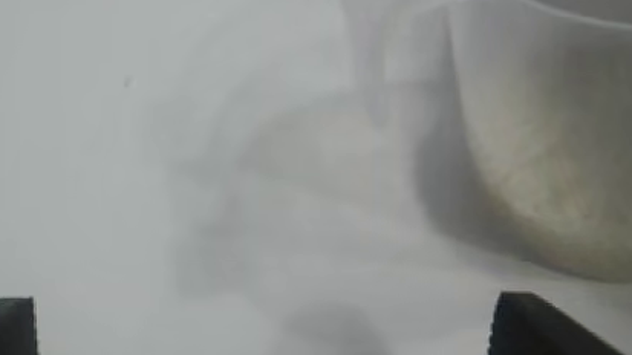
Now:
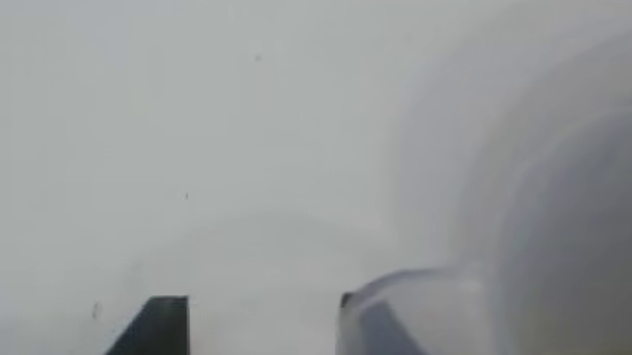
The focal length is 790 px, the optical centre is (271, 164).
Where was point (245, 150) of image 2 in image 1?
out of view
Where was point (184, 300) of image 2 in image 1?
on the gripper
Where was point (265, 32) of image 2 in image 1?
out of view
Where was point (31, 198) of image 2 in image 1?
[65, 12]
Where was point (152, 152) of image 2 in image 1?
out of view
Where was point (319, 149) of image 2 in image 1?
out of view
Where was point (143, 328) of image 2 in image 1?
on the gripper
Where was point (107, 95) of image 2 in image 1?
out of view
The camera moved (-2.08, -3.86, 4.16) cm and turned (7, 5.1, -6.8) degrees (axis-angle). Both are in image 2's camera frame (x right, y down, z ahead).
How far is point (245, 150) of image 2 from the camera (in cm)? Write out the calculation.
In image 1: out of view, so can't triangulate
Depth: about 23.5 cm
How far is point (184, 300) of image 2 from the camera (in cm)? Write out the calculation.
In image 1: it moves with the camera, so can't triangulate
Depth: about 11.4 cm
